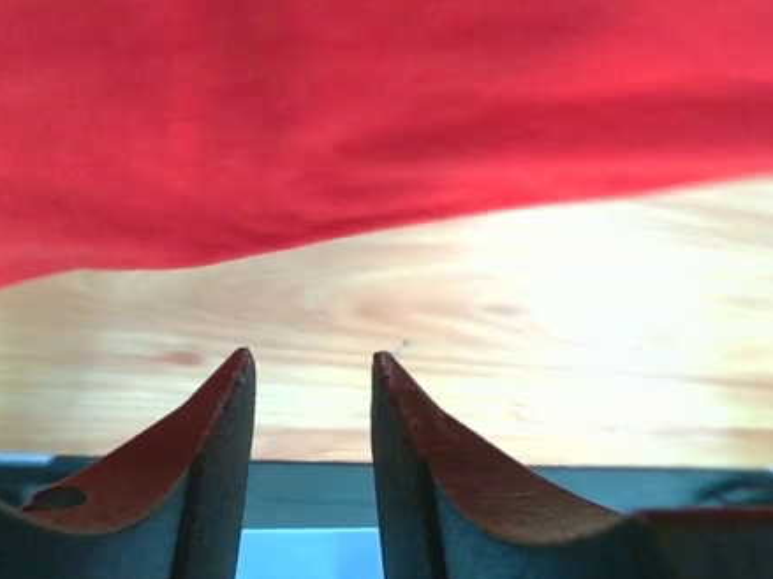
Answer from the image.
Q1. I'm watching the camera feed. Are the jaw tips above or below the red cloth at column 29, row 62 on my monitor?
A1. below

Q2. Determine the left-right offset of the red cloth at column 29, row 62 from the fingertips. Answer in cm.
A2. left 6.4 cm

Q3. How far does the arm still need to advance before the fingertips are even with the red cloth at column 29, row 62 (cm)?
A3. approx. 5.4 cm

